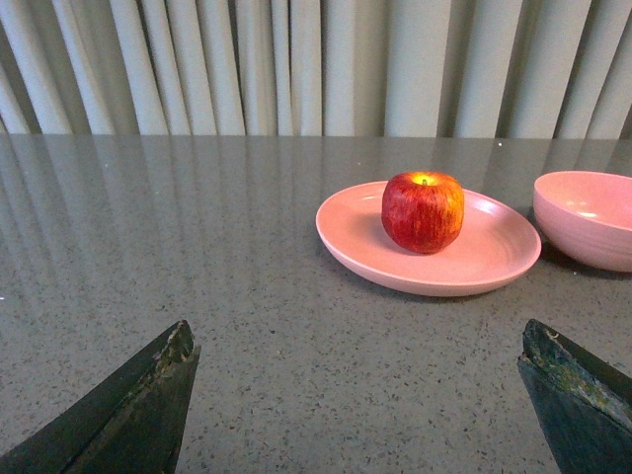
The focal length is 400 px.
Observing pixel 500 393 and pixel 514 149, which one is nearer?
pixel 500 393

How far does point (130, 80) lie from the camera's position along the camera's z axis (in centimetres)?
67.0

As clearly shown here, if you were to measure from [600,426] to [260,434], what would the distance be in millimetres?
166

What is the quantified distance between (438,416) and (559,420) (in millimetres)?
140

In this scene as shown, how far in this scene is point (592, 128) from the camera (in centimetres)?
70.8

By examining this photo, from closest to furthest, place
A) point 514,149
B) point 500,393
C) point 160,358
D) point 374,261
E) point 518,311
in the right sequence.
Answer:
point 160,358 < point 500,393 < point 518,311 < point 374,261 < point 514,149

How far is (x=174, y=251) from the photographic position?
1.191 ft

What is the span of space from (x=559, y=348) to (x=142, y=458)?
8.9 centimetres

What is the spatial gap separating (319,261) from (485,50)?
1.704 feet

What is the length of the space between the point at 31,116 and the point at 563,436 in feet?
2.982

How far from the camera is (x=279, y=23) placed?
0.619 m

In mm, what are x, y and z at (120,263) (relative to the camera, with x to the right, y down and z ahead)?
(-171, 18, 344)

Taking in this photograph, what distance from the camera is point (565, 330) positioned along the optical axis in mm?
273

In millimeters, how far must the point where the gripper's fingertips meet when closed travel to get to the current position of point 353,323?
180

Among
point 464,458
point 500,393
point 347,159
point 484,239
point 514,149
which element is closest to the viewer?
point 464,458

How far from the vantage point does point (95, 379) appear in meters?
0.233

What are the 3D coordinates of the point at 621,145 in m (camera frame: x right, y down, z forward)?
(0.535, -0.170, 0.683)

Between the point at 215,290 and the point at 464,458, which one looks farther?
the point at 215,290

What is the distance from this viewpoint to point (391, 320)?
280 mm

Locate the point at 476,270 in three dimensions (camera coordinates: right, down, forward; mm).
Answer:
(134, 23, 328)

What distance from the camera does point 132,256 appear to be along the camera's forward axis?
35.6 cm

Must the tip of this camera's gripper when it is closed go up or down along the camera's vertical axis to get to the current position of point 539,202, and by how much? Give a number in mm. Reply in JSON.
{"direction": "up", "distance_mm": 57}

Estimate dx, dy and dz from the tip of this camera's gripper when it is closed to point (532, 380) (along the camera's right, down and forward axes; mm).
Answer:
(43, 11, -9)

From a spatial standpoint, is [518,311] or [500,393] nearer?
[500,393]

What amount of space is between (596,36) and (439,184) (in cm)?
51.9

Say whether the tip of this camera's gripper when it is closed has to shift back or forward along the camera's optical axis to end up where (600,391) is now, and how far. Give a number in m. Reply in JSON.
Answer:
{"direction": "back", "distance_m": 0.028}

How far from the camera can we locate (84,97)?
69.1 centimetres
